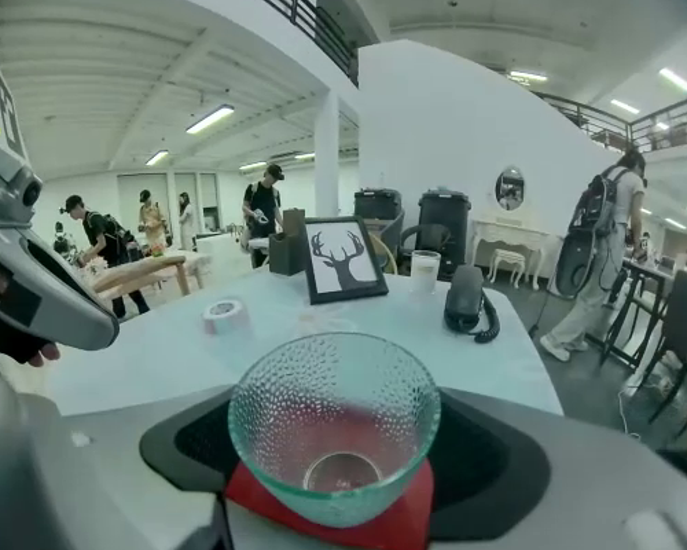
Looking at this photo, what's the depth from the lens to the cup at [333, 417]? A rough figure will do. Depth: 9 cm.
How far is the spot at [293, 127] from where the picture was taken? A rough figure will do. It's roughly 346 cm from the lens.
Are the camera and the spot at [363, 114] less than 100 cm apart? No
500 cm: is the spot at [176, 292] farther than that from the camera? No
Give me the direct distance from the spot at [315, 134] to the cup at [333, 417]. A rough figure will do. approx 300 cm
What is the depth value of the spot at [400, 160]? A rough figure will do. Its depth is about 268 cm.
